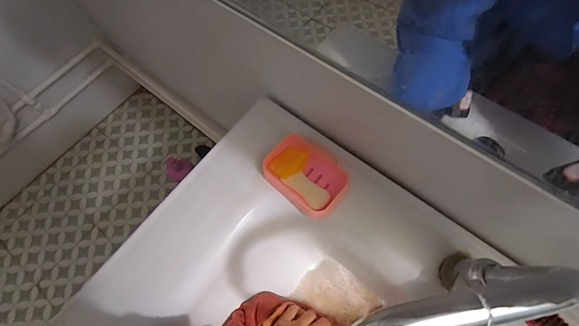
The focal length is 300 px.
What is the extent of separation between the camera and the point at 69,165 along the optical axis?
1.304 meters

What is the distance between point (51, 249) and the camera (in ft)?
3.835

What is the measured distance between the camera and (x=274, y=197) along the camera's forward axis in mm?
472

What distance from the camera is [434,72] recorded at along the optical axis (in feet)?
1.353

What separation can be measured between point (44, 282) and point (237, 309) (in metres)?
1.083

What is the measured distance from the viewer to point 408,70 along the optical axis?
0.424 m

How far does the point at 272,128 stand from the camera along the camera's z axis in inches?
19.61

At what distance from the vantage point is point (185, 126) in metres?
1.390

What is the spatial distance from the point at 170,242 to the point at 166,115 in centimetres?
111.5

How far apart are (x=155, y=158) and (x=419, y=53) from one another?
48.53 inches

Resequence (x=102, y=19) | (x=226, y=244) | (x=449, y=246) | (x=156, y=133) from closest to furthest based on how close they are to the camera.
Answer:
(x=449, y=246) → (x=226, y=244) → (x=102, y=19) → (x=156, y=133)

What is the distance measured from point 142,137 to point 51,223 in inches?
19.73

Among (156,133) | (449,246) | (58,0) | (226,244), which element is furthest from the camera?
(156,133)

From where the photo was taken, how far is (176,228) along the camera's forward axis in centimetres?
44.4

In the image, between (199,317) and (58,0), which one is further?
(58,0)

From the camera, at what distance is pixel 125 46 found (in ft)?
4.130

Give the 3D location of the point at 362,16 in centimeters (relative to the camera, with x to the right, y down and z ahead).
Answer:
(43.2, -86.3, 174.1)

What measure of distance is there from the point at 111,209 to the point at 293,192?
1.111 meters

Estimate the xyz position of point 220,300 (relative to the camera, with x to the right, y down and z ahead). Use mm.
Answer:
(-106, 213, 457)

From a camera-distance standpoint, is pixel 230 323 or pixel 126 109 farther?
pixel 126 109

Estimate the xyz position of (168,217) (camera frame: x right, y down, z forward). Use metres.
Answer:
(-0.182, 0.082, 0.447)

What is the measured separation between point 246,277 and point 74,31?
1.178 metres
